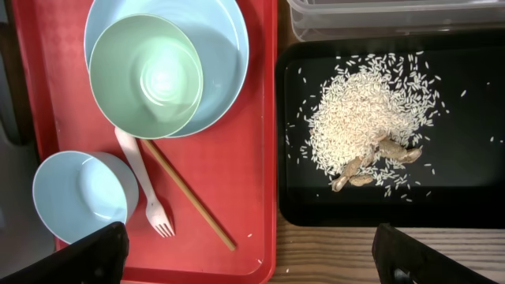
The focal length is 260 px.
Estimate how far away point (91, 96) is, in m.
0.314
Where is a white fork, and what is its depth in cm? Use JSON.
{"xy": [155, 211], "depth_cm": 33.0}
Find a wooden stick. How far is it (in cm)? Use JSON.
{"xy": [163, 162], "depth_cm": 31.6}
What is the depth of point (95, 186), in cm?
33.7
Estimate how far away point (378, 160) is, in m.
0.287
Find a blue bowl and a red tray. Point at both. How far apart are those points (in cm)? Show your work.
Blue bowl: pixel (84, 181), depth: about 33.8 cm
Red tray: pixel (223, 158), depth: about 31.0 cm
Offset across the image: about 19.1 cm
Depth offset = 33.8 - 31.0 = 2.8 cm
Straight-line distance = sqrt(offset across the image^2 + depth offset^2) = sqrt(19.1^2 + 2.8^2) = 19.3 cm
